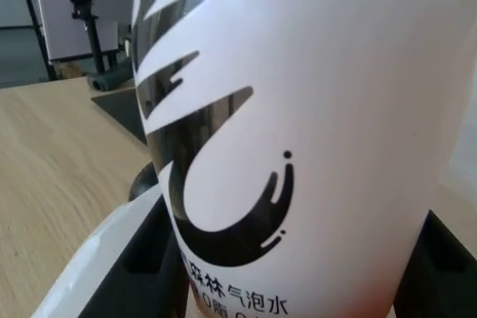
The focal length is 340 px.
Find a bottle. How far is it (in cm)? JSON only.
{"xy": [304, 92], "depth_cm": 5.4}
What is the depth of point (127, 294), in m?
0.074
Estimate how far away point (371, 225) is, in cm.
6.7
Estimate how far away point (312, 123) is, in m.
0.056
